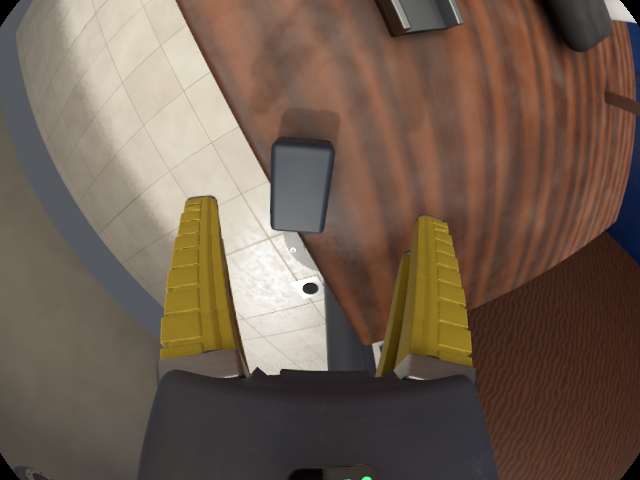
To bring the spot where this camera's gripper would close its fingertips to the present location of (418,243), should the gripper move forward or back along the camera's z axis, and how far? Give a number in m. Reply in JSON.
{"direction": "back", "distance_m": 0.036}

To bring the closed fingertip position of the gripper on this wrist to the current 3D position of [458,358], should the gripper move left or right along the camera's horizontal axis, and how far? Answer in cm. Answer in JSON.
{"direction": "right", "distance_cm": 4.6}

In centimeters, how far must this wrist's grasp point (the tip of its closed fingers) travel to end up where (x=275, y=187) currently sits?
6.7

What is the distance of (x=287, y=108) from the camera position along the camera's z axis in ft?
0.589

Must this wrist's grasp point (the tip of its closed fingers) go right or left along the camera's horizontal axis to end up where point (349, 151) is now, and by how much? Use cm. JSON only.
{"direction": "right", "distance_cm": 2.9}

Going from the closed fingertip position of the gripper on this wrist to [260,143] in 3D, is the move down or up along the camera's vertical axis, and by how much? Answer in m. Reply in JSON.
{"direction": "up", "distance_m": 0.084}

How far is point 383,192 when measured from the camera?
0.230m

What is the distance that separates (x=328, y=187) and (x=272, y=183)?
4.7 cm

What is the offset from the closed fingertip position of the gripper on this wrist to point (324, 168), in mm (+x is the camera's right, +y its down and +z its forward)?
(6, -52, 33)

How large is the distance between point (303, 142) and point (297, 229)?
0.079 meters

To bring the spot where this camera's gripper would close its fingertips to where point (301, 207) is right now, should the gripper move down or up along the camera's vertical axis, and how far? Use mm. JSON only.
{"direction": "up", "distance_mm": 23}

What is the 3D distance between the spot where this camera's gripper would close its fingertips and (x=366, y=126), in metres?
0.116

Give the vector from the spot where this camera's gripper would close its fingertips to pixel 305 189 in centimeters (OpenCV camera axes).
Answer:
(-1.0, -3.7, 4.4)

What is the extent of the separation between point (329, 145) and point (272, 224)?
0.088m

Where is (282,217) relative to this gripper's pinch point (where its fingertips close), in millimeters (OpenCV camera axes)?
(-32, -15, 59)

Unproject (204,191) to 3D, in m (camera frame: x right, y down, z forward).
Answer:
(-0.601, -0.252, 1.086)

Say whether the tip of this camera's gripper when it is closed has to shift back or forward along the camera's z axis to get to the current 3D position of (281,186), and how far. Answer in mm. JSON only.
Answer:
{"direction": "forward", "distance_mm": 41}

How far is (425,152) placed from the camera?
0.668 feet

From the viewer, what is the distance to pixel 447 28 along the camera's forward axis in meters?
0.120

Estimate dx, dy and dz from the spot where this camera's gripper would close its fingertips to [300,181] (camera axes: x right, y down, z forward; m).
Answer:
(-0.014, -0.043, 0.039)
